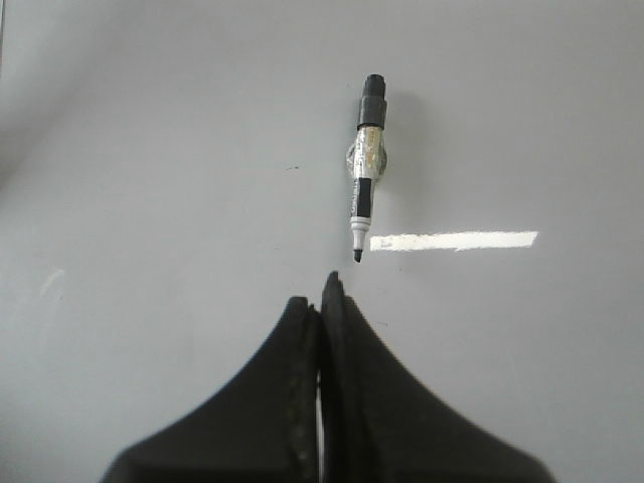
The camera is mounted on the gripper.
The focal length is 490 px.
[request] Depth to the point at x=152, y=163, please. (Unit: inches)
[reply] 14.8 inches
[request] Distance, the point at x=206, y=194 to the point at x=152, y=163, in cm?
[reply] 4.9 centimetres
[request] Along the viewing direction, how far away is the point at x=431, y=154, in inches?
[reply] 14.6 inches
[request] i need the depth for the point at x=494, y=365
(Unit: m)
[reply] 0.347 metres
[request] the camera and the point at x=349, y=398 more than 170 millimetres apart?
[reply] no
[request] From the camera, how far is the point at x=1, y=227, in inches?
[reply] 14.7 inches
